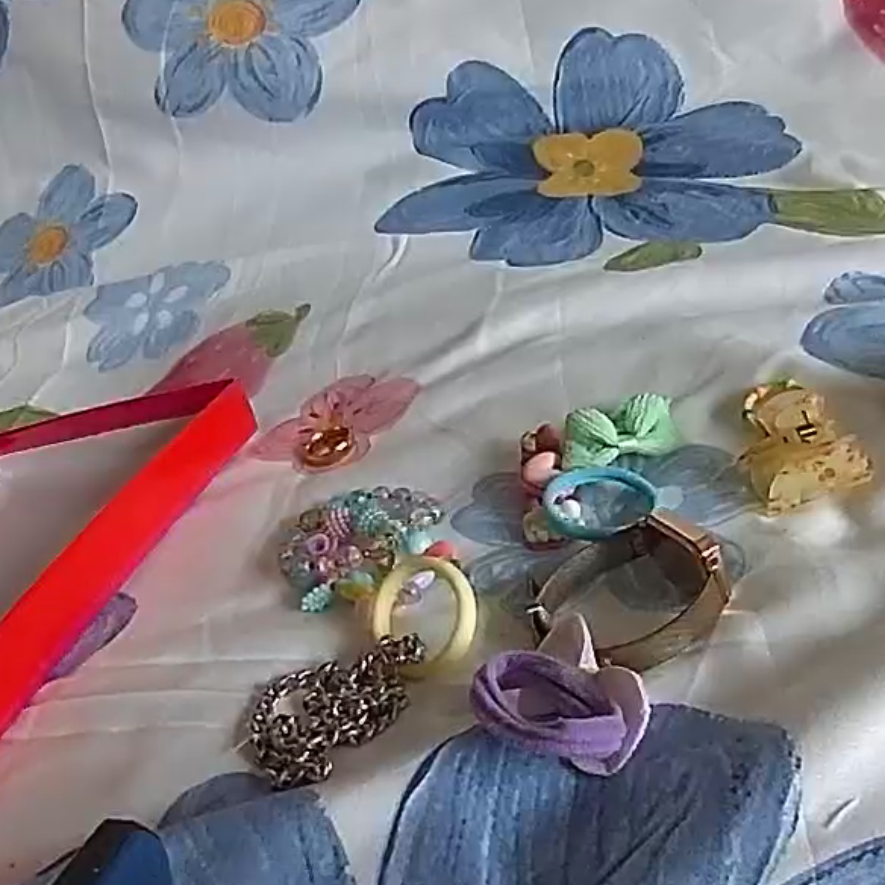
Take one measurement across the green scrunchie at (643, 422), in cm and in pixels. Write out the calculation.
Actual span ≈ 4.1 cm
Edge pixels: (562, 443), (670, 418)
Span in pixels = √((670 - 562)² + (443 - 418)²) = 111 px
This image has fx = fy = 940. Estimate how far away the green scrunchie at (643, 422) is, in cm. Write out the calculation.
Distance = focal length · actual span / span in pixels = 940 · 4.1 / 111 = 34.7 cm
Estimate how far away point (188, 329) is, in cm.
57.3
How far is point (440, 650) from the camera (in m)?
0.277
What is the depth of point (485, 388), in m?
0.410
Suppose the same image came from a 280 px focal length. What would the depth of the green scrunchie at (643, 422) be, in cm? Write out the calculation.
Distance = focal length · actual span / span in pixels = 280 · 4.1 / 111 = 10.3 cm
